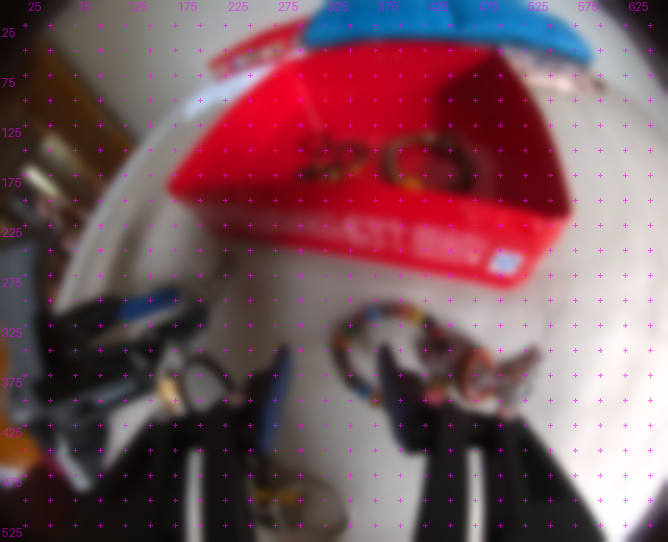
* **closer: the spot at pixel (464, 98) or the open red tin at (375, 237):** The open red tin at (375, 237).
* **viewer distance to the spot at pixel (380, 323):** 141 millimeters.
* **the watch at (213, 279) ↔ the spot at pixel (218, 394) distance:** 90 millimeters.
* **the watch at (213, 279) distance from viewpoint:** 191 millimeters.
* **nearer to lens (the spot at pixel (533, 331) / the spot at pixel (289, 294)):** The spot at pixel (533, 331).
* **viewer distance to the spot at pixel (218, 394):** 152 millimeters.
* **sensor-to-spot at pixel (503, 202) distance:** 144 millimeters.
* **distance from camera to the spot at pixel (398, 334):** 136 millimeters.
